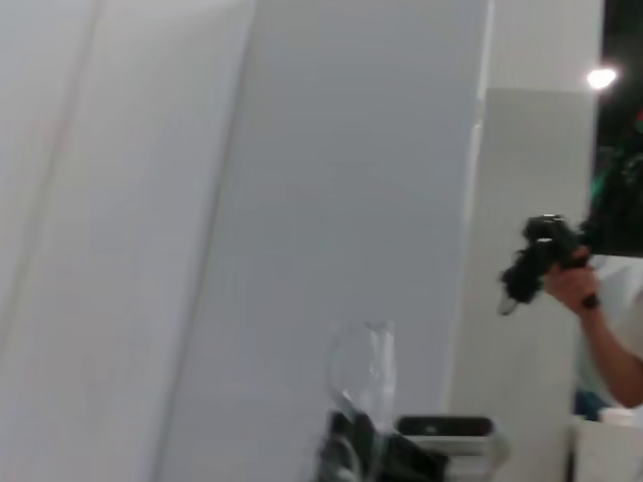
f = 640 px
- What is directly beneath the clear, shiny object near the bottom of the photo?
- A dark, blurry piece of equipment is directly beneath the clear, shiny object.
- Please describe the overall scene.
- The photo is a blurry, tilted view dominated by pale grey and white panels. At the right edge, a partly visible person holds up a dark device. Some black and white equipment and a clear, shiny object appear at the bottom.
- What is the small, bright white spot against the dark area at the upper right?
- It appears to be a light that is switched on.
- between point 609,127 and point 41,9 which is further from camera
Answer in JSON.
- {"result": "point 609,127"}
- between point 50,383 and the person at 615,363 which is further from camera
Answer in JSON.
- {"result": "person at 615,363"}
